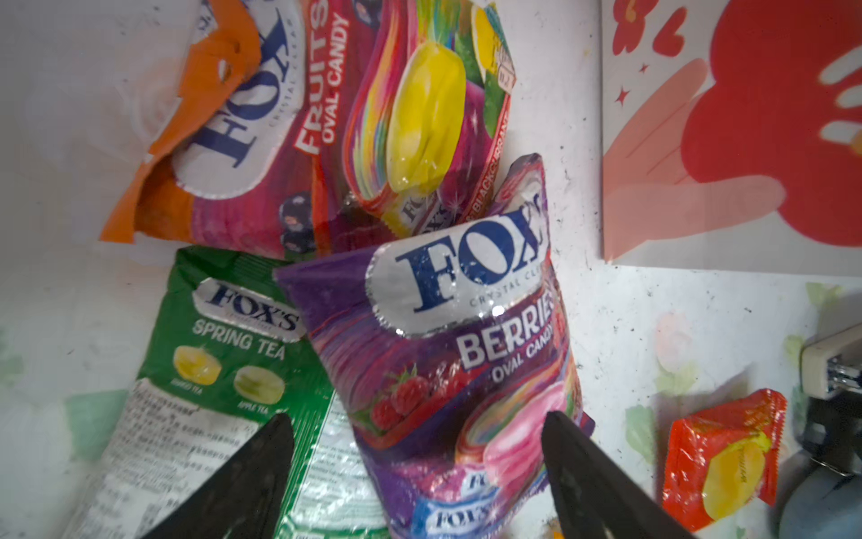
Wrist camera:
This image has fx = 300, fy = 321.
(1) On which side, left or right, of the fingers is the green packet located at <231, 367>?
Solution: left
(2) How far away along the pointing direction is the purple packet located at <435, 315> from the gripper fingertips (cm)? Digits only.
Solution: 1.8
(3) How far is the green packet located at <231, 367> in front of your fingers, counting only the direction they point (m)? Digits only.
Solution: 0.026
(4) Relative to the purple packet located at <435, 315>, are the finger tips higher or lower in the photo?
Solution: lower
